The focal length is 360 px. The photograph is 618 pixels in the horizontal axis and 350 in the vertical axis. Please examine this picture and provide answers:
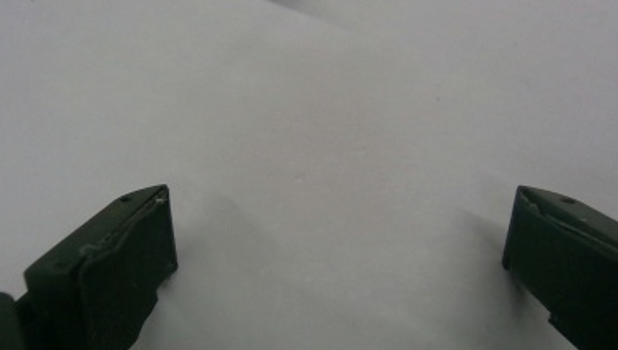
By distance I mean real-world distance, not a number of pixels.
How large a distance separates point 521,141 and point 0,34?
7.79 inches

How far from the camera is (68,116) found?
0.123 m

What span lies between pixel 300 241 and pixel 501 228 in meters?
0.061

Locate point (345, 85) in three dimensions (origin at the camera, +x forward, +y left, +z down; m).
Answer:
(0.131, -0.013, -0.032)

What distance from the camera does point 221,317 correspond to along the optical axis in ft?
0.314

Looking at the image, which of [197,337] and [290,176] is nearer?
[197,337]

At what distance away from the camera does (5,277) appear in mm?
99

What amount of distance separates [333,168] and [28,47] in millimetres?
126

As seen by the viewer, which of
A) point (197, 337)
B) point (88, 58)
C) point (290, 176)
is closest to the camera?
point (197, 337)

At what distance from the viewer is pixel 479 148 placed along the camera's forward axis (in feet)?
0.395

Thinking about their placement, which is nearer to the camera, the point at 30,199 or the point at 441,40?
the point at 30,199

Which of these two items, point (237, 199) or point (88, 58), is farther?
point (88, 58)

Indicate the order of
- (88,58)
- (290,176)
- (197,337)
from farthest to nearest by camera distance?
1. (88,58)
2. (290,176)
3. (197,337)

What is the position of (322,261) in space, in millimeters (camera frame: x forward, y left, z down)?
(103, -4, 25)

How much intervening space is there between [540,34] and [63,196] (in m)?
0.184

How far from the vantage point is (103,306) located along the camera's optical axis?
61 millimetres

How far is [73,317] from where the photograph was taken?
0.056 m

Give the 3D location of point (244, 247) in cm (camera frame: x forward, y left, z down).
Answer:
(10.4, 1.9, 2.1)

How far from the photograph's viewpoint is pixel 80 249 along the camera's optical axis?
60mm

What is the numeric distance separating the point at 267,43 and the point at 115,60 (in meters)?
0.058

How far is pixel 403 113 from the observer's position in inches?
4.96

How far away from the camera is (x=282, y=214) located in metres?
0.109
